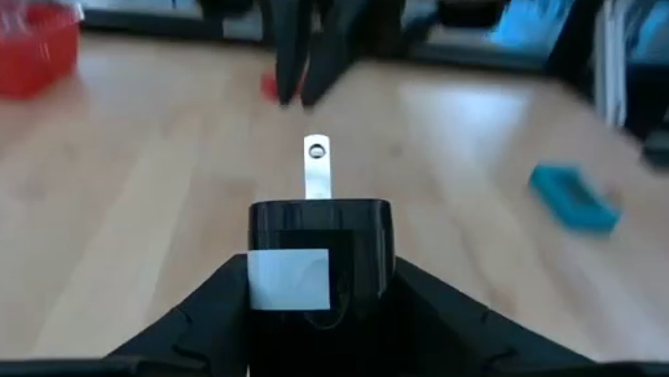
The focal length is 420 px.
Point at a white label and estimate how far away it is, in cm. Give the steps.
Location: (289, 272)
Opposite edges: (249, 281), (329, 279)
Span in the image = √((329 - 249)² + (281 - 279)²) = 80 px
True span ≈ 1.7 cm
Distance = focal length × true span / span in the image = 420 × 1.7 / 80 = 8.9 cm
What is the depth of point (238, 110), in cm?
39.8
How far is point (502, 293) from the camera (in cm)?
24.2
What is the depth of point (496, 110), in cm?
45.0
